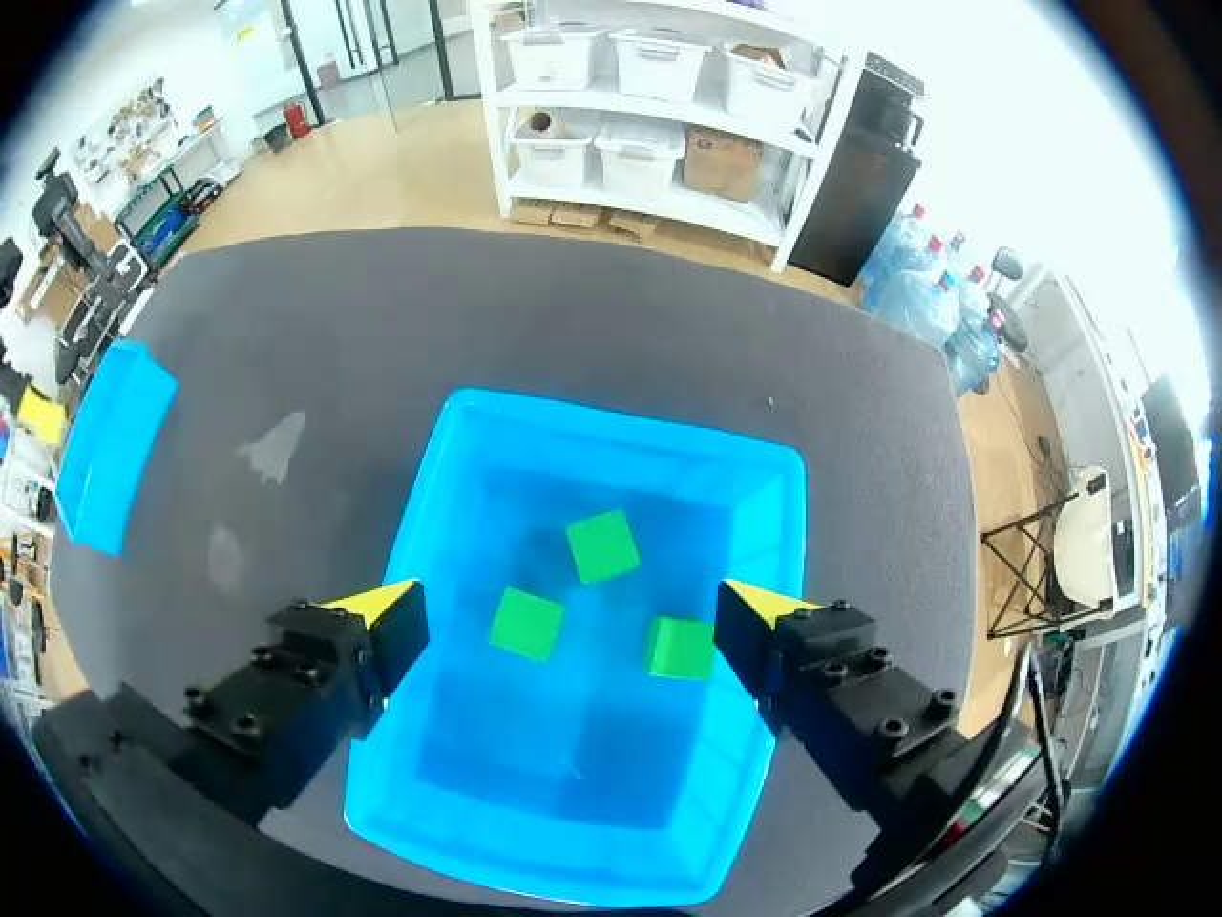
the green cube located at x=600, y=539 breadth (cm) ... 3
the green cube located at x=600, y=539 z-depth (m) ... 0.19
